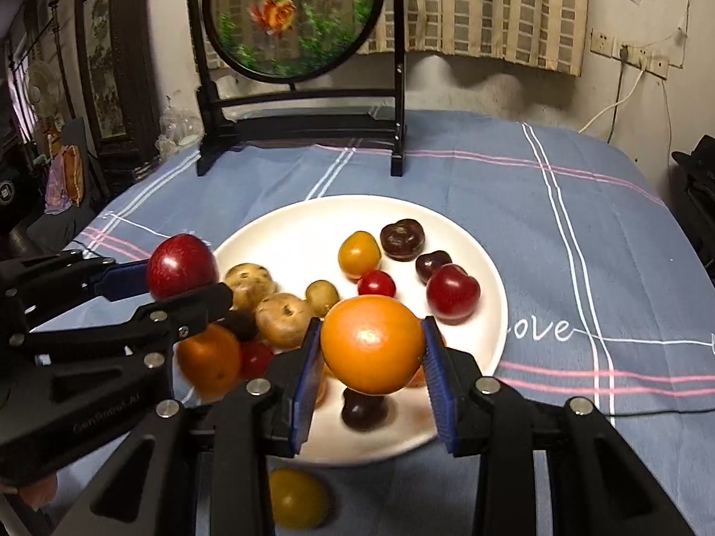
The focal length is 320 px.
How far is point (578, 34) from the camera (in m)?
0.618
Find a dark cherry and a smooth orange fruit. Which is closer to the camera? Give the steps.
Dark cherry: at (362, 413), depth ~ 16.8 cm
Smooth orange fruit: at (371, 336), depth ~ 9.6 cm
Comparison: 9.6 < 16.8
Closer: smooth orange fruit
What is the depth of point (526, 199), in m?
0.359
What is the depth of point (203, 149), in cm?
48.5
